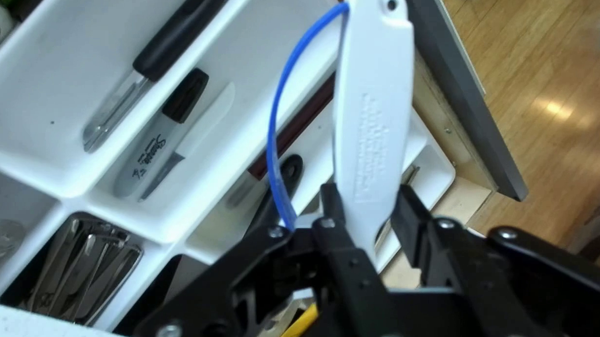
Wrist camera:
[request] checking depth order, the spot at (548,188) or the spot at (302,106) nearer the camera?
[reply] Between the spot at (548,188) and the spot at (302,106), the one more in the foreground is the spot at (302,106).
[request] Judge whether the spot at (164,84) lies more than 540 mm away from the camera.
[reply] No.
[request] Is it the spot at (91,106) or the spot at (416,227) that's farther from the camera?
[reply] Between the spot at (91,106) and the spot at (416,227), the object deeper in the scene is the spot at (91,106).
